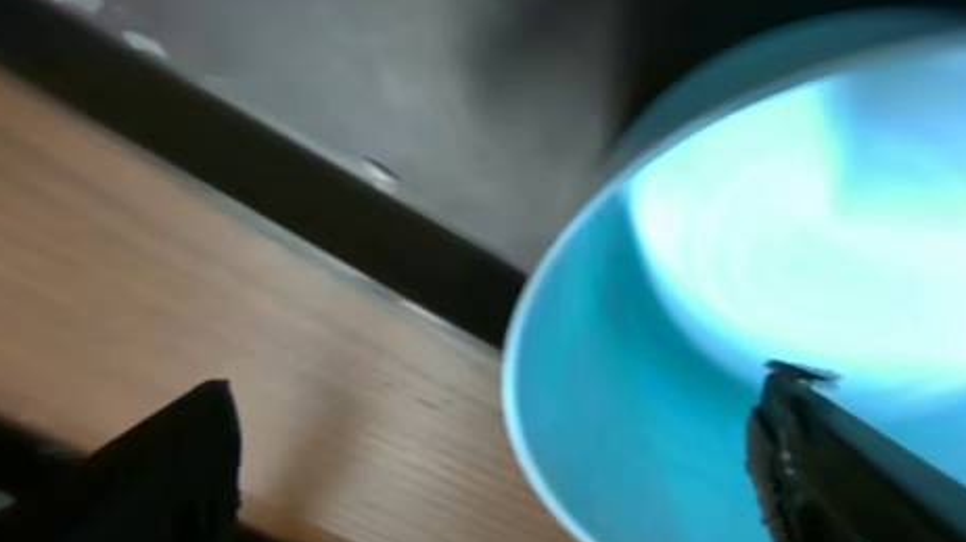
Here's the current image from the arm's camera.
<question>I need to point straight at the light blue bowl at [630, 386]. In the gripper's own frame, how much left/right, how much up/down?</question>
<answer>3.1 centimeters to the right, then 2.5 centimeters down.</answer>
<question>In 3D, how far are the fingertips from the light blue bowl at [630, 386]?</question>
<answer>5.6 centimeters.</answer>
